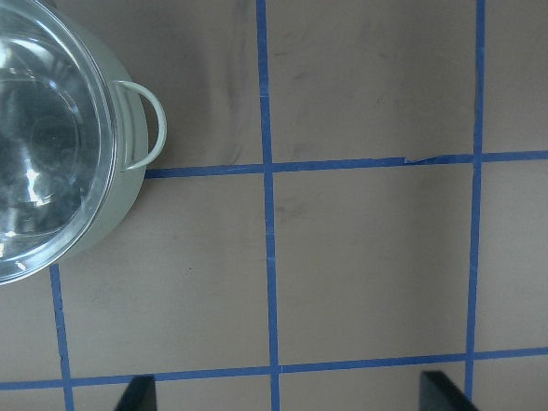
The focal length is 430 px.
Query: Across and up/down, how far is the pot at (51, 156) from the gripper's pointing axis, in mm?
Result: 210 millimeters to the left and 100 millimeters up
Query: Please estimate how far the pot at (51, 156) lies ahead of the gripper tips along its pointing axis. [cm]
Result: about 27.4 centimeters
